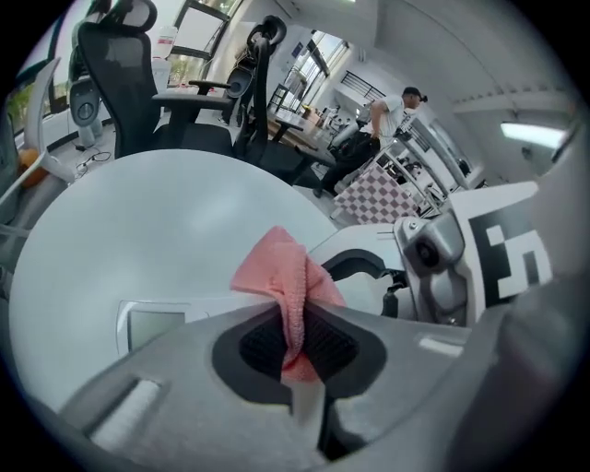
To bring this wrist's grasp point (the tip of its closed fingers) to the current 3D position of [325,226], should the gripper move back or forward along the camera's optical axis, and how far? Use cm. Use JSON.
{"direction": "forward", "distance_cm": 14.8}

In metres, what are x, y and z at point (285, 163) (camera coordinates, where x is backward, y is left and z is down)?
(-0.753, 0.053, -0.390)

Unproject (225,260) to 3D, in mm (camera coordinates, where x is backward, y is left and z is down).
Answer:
(-134, 72, 30)

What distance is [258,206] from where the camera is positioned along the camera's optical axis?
0.20 meters

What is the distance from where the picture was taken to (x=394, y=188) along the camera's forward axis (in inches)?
40.04

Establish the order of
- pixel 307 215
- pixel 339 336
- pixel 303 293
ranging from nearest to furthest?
pixel 339 336 < pixel 303 293 < pixel 307 215

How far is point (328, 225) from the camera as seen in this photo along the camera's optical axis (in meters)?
0.27

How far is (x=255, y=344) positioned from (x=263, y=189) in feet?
0.71

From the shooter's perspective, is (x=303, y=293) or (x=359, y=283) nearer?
(x=303, y=293)

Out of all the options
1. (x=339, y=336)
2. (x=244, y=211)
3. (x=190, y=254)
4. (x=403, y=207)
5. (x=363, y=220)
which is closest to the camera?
(x=339, y=336)

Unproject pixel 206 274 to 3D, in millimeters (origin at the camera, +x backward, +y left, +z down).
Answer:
(-116, 84, 41)

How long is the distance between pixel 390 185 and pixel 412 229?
125.8 centimetres

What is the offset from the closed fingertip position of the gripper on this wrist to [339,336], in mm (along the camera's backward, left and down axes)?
(48, -16, 3)

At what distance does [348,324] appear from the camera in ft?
0.21

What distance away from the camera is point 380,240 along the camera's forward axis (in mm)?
96

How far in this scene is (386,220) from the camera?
1.17 metres

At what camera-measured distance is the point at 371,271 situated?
10.6 centimetres

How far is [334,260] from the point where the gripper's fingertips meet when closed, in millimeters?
38

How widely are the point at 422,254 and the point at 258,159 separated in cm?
72.6

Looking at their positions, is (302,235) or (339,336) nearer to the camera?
(339,336)

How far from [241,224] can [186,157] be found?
15.8 cm

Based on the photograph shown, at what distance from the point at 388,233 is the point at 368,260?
2.6cm

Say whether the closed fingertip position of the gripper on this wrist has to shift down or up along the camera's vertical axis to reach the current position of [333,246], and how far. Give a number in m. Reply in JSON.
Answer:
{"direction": "up", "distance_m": 0.041}

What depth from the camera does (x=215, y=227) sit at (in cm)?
14.8

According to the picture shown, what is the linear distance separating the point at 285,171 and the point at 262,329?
0.74 metres

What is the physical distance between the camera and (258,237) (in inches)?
6.76
